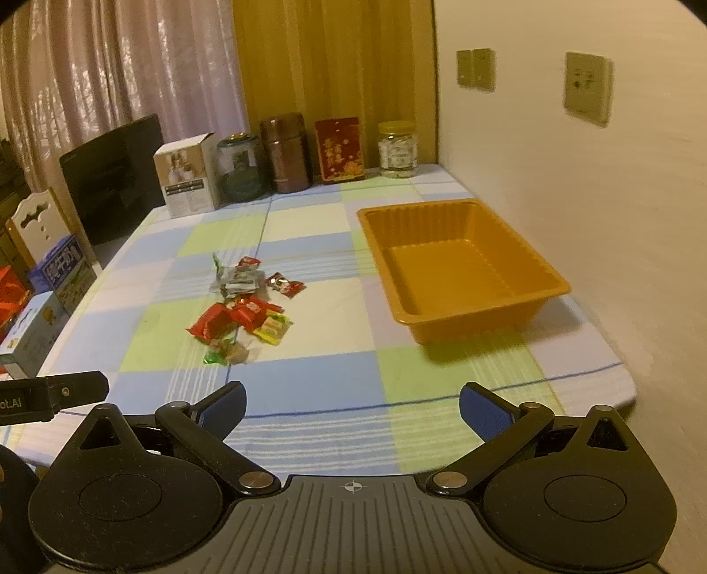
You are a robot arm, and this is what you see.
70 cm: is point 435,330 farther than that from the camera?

No.

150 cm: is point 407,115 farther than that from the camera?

No.

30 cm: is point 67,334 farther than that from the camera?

Yes.

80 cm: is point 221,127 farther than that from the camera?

Yes.

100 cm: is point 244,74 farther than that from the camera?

No.

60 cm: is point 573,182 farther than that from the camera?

No.

